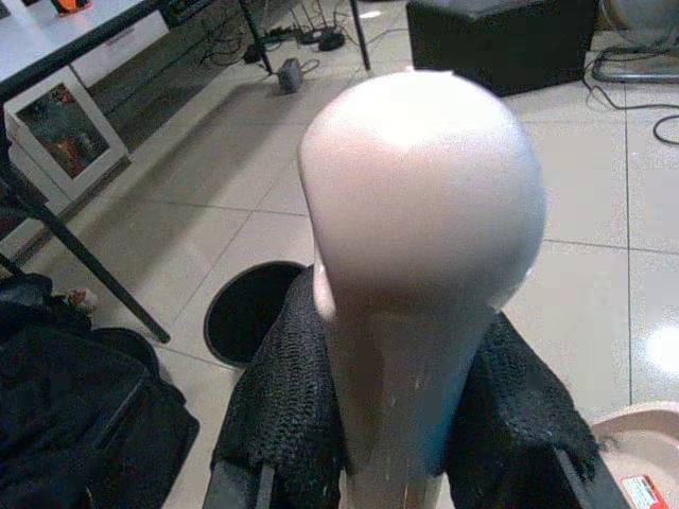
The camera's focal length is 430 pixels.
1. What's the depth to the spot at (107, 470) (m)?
Looks like 0.725 m.
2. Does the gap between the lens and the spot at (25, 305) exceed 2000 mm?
no
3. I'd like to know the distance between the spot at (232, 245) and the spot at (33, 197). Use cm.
I'd say 58.6 cm.
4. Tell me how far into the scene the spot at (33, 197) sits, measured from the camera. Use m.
0.811 m from the camera.
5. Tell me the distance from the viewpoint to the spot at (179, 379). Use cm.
Depth: 104.6 cm.
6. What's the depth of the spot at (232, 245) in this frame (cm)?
Depth: 133.8 cm.
